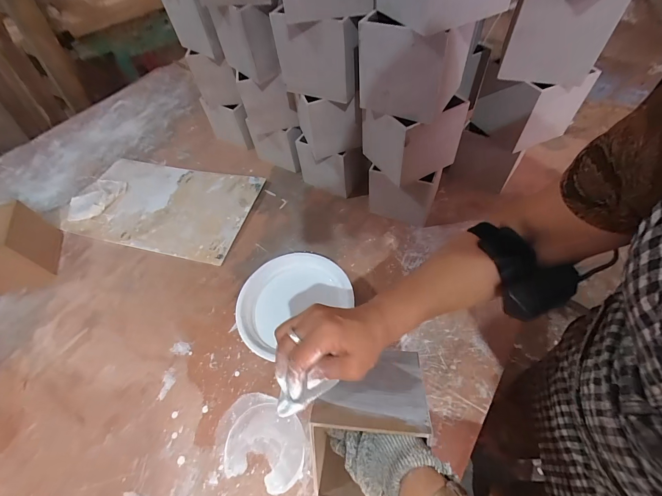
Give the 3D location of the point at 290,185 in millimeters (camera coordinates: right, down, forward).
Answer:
(-90, -140, 691)

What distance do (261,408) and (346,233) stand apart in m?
0.325

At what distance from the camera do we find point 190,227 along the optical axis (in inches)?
24.93

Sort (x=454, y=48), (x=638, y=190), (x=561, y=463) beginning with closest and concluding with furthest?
(x=638, y=190)
(x=454, y=48)
(x=561, y=463)

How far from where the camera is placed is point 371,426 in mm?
281

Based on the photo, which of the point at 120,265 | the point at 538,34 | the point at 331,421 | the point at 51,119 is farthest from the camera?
the point at 51,119

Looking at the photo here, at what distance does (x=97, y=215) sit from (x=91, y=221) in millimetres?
19

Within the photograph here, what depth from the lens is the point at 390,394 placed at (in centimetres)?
31.3

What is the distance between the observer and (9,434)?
17.42 inches

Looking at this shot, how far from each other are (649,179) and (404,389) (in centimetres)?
26.3

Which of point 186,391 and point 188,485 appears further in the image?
point 186,391

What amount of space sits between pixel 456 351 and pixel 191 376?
39.5cm

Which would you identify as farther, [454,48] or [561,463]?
[561,463]

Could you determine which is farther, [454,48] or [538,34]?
[538,34]

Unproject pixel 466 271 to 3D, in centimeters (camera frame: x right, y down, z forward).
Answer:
(13.9, 2.4, 32.0)

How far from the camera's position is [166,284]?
566 millimetres

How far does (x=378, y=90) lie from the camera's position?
416mm

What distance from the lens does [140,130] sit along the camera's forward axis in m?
0.867

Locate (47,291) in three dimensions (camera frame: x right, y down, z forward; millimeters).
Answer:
(-527, 82, 579)

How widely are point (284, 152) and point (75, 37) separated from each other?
1347 mm

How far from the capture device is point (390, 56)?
14.85 inches

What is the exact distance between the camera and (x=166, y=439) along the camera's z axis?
0.425m

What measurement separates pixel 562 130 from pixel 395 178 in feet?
0.957
